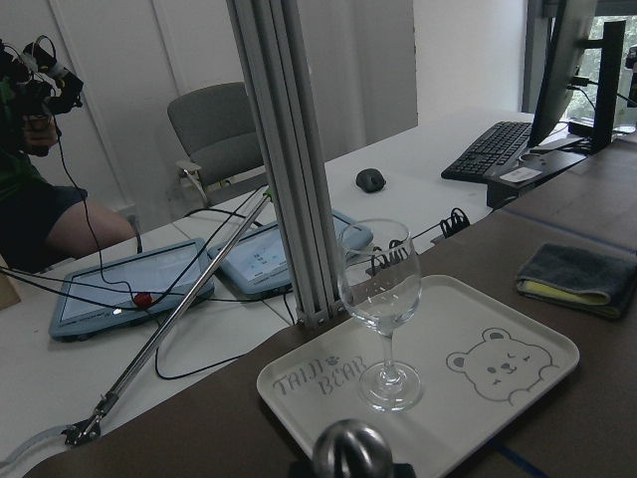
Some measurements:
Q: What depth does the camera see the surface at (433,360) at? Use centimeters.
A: 55.4 cm
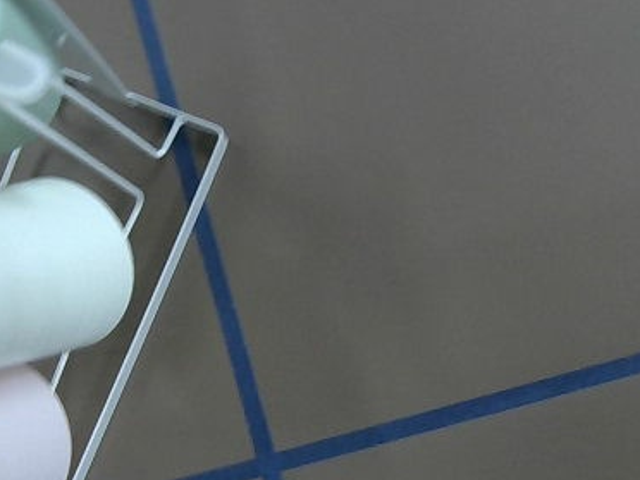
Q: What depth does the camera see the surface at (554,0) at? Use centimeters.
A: 40.1 cm
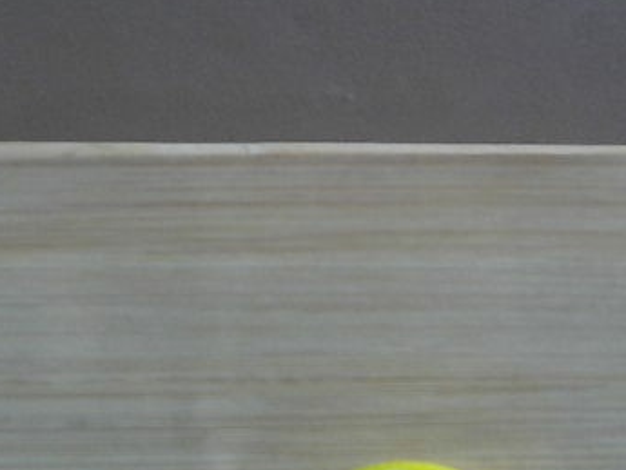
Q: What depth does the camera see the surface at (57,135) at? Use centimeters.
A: 16.9 cm
